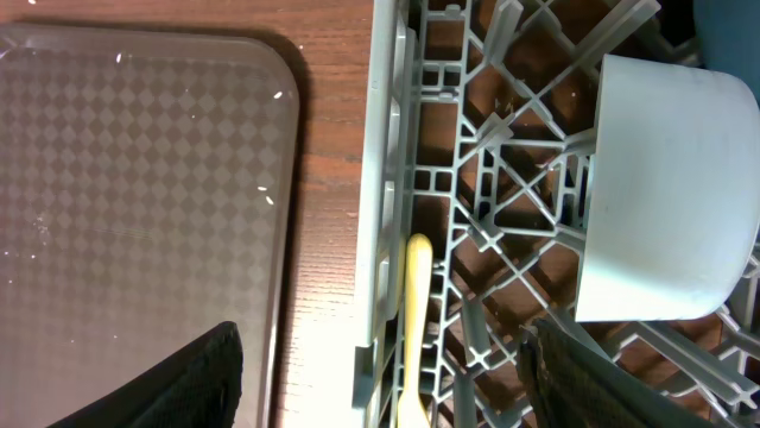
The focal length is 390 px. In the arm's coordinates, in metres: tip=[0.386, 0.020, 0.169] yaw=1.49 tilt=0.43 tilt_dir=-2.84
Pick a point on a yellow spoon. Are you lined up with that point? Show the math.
Yellow spoon: pixel (423, 249)
Where the gripper would land: (418, 260)
Error right in the image ≈ 0.003 m
Error up in the image ≈ 0.008 m
Image right, in the arm's axes = (cos(yaw), sin(yaw)) = (cos(1.49), sin(1.49)) = (0.081, 0.997)
Image up, in the arm's axes = (-sin(yaw), cos(yaw)) = (-0.997, 0.081)
Move = error right × image right + error up × image up = 0.003 × (0.081, 0.997) + 0.008 × (-0.997, 0.081) = (-0.008, 0.004) m
New position = tip + move = (0.386, 0.020) + (-0.008, 0.004) = (0.378, 0.024) m
Length of the move = √((-0.008)² + 0.004²) = 0.009 m
Lined up (within 0.02 m)? 0.009 < 0.02, so yes
